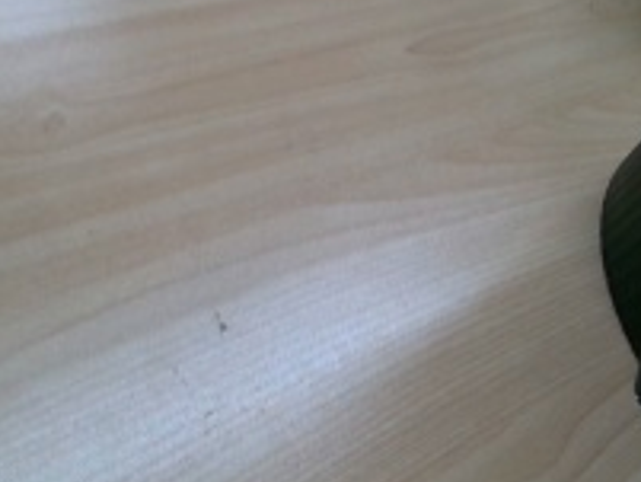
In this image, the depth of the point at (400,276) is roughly 24 cm.
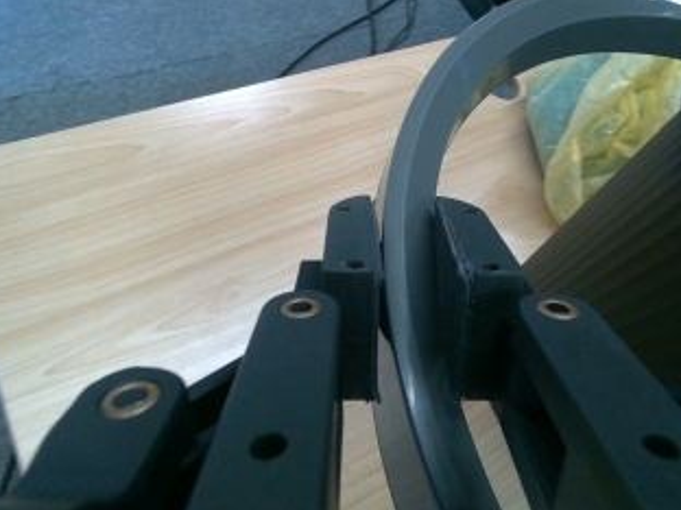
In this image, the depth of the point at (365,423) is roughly 36 cm.
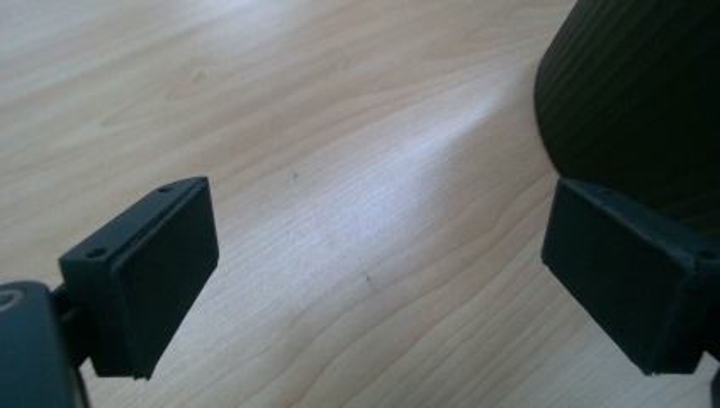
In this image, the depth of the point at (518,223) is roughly 21 cm.
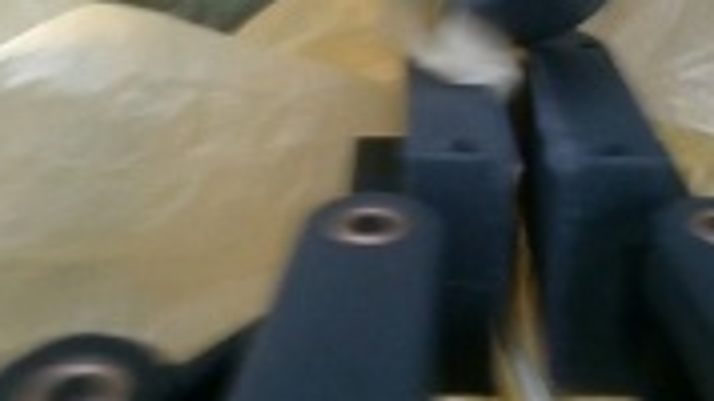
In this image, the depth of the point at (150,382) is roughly 7 cm.
